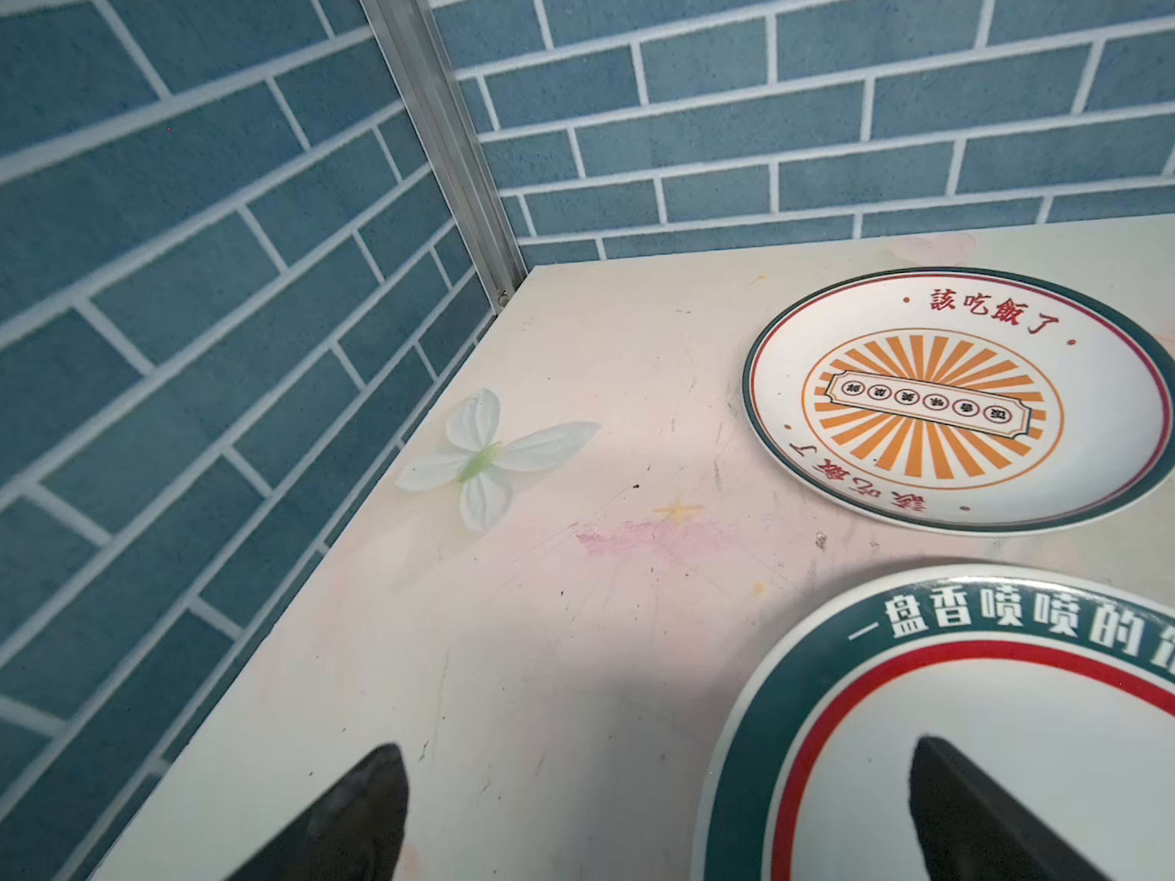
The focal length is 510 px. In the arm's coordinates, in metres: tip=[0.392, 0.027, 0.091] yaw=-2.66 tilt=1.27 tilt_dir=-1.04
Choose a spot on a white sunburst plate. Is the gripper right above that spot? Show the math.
White sunburst plate: pixel (962, 399)
Going straight down, the gripper lands at: (691, 853)
Error right in the picture: about 0.143 m
Error up in the picture: about 0.167 m
Picture right, in the arm's axes = (cos(yaw), sin(yaw)) = (cos(-2.66), sin(-2.66)) = (-0.886, -0.463)
Picture up, in the arm's axes = (-sin(yaw), cos(yaw)) = (0.463, -0.886)
Move = error right * picture right + error up * picture up = 0.143 * (-0.886, -0.463) + 0.167 * (0.463, -0.886) = (-0.049, -0.214) m
Goal = tip + move = (0.392, 0.027) + (-0.049, -0.214) = (0.343, -0.187) m
Length of the move = sqrt((-0.049)^2 + (-0.214)^2) = 0.220 m
Lined up (within 0.02 m)? 0.220 >= 0.02, so no
